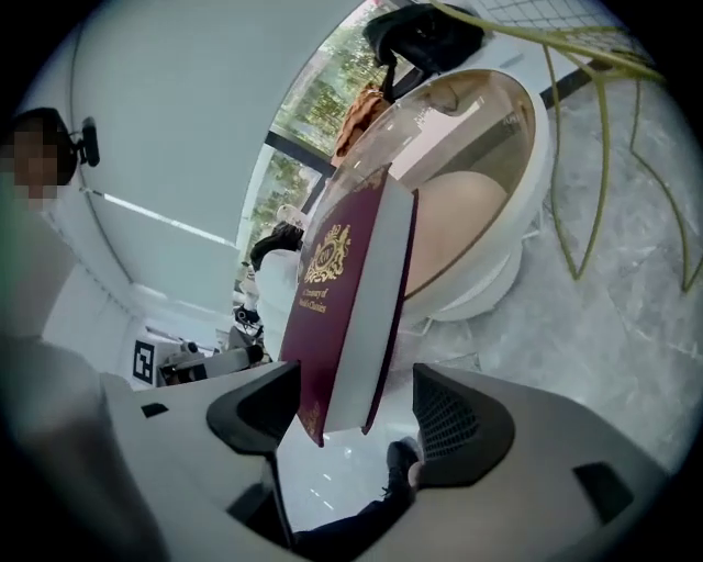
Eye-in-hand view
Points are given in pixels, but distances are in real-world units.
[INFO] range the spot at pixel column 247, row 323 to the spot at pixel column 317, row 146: 74 inches
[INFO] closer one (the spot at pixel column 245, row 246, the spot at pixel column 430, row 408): the spot at pixel column 430, row 408
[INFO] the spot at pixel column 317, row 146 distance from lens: 31 inches
